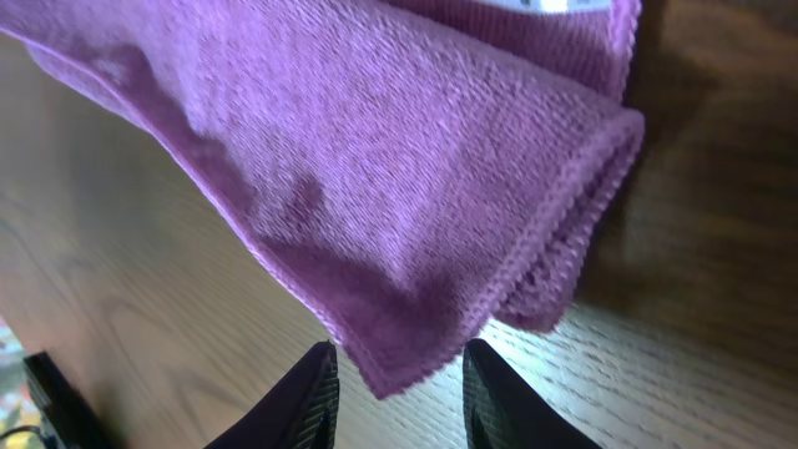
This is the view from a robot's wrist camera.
distance from camera to the cloth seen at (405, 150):
10.2 cm
finger alignment to the cloth:
right by 0.3 cm / up by 4.5 cm
